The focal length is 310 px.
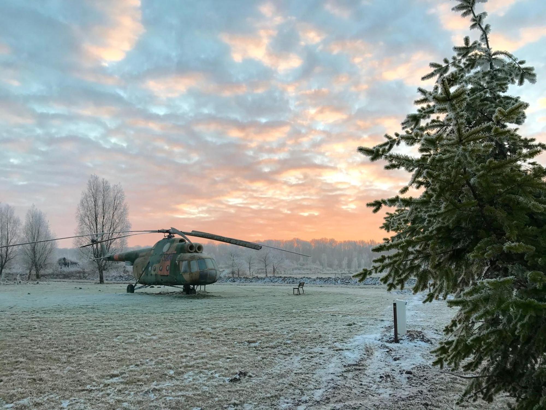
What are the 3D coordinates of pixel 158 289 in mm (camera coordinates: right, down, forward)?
(-8748, 6449, 23969)

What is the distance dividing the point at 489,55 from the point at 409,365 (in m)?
5.75

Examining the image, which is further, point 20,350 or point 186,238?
point 186,238

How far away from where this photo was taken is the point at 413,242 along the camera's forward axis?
3.27 metres

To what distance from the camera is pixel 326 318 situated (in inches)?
423

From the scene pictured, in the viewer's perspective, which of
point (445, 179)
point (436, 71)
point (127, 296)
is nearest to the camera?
point (445, 179)

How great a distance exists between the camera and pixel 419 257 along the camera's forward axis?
3.73 m

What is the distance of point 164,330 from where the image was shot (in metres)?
8.72

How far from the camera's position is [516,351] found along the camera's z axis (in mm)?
3211

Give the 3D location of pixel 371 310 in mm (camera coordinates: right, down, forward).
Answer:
(4039, 4320, 12883)

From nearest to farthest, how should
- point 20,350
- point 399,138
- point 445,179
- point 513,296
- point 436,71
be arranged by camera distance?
point 513,296, point 445,179, point 399,138, point 436,71, point 20,350

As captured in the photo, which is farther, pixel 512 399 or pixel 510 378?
pixel 512 399

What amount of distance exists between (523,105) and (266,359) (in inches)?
234

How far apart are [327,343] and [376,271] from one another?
4548 millimetres

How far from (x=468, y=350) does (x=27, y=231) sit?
6097 centimetres

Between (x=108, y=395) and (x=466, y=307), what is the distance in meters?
5.13

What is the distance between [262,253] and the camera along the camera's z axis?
254ft

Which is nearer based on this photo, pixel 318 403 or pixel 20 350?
pixel 318 403

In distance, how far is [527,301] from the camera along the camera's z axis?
2326 mm

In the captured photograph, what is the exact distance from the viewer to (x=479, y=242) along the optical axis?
3.01 metres

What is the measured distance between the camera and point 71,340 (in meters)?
7.56

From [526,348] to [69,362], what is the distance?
7417 millimetres

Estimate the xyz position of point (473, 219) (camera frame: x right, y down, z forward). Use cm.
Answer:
(213, 15, 333)
